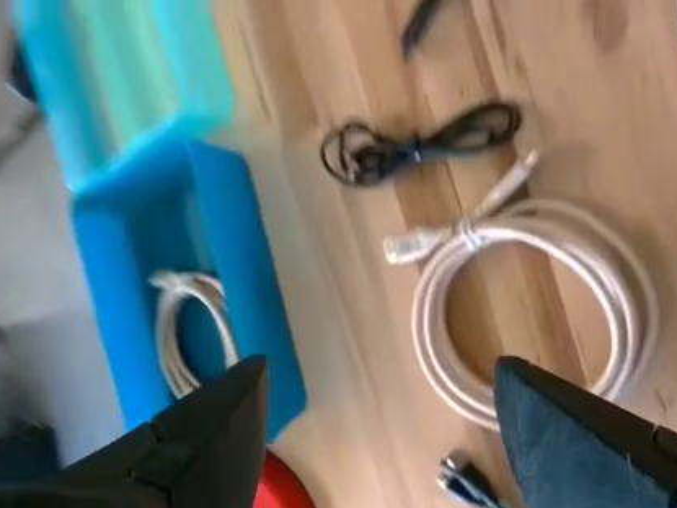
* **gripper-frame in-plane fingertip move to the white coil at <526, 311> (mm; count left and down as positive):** [-112, 67]
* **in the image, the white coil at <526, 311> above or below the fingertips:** above
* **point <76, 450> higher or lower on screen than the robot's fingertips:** lower
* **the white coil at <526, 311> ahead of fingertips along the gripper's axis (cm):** 21.8
